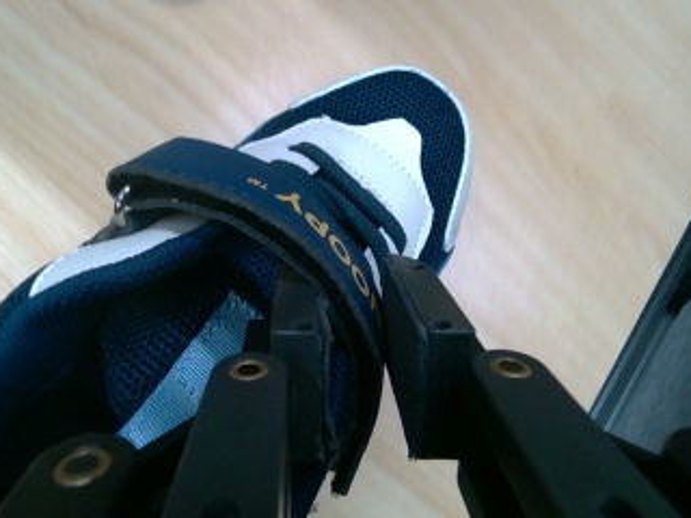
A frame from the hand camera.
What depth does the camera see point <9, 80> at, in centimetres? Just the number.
16.7
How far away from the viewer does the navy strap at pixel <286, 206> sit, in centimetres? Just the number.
9.2
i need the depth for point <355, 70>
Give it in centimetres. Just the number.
22.0
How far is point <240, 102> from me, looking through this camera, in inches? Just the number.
7.8
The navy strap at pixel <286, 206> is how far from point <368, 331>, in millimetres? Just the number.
30
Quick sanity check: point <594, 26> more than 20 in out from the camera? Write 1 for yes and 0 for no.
0
